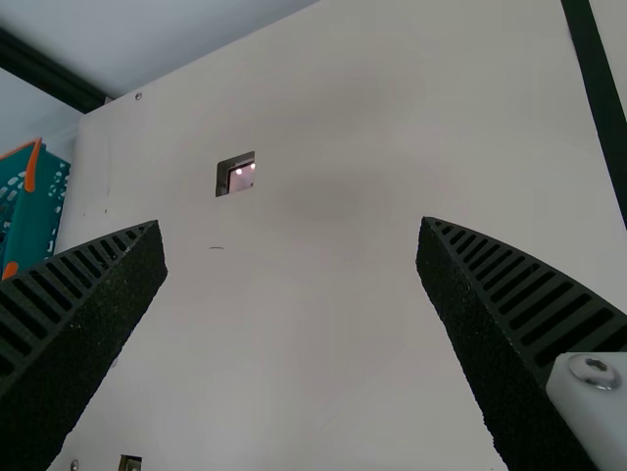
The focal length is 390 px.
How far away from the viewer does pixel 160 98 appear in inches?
24.52

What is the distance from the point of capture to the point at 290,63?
1.652 ft

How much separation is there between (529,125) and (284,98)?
286mm

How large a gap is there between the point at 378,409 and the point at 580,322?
1.022 feet

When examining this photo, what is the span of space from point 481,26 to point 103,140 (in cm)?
61.5

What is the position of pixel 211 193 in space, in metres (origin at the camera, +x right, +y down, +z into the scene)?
(-0.137, -0.055, 0.511)

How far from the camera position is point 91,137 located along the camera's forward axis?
696mm

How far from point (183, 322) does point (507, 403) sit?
1.509ft

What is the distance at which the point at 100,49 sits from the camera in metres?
0.65

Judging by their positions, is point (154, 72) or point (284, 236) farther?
point (154, 72)

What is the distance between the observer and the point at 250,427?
0.40 meters

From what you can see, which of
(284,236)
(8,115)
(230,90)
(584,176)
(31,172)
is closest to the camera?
(584,176)

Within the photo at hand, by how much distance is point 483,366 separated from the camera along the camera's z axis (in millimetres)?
77

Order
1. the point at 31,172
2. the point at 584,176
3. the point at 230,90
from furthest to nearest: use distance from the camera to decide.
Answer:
the point at 31,172 → the point at 230,90 → the point at 584,176

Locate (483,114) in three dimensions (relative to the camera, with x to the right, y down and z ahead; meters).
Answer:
(0.162, -0.115, 0.366)

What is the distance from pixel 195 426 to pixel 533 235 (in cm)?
39.8

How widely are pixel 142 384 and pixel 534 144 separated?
1.683ft

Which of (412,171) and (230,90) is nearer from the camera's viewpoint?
(412,171)

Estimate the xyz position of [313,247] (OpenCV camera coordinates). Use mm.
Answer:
(0, 14, 416)

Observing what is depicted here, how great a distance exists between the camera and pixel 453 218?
35.7 cm

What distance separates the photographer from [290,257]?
42.7cm

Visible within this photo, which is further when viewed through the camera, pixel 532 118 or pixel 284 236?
pixel 284 236

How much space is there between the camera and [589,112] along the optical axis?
0.32 m
